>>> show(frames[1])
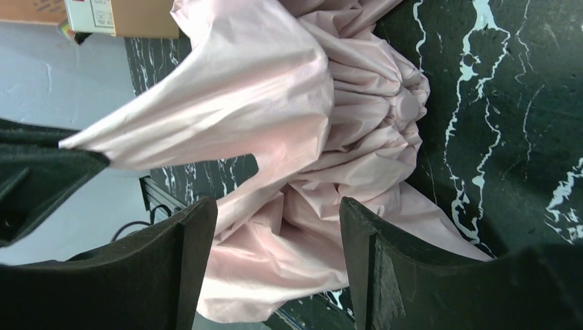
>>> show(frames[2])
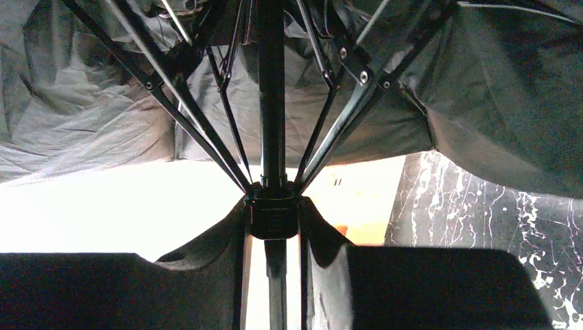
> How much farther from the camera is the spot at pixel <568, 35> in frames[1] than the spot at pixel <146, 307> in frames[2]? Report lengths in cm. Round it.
11
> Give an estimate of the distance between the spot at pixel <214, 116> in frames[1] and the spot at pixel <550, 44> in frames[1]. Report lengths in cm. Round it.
17
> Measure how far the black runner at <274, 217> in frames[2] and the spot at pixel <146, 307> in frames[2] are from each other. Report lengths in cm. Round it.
9
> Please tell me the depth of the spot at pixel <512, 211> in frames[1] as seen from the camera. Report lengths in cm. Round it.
18
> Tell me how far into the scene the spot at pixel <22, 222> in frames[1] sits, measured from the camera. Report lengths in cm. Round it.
17
